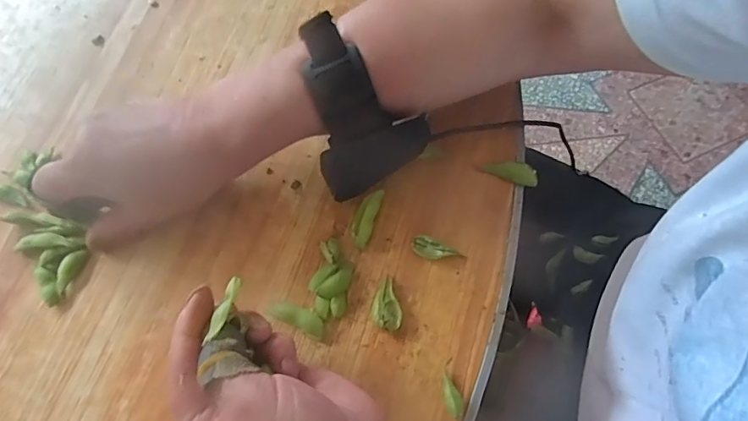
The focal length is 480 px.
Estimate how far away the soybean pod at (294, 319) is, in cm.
30.2
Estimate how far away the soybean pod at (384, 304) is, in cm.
30.3
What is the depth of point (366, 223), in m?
0.32
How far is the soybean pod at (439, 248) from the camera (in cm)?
31.3
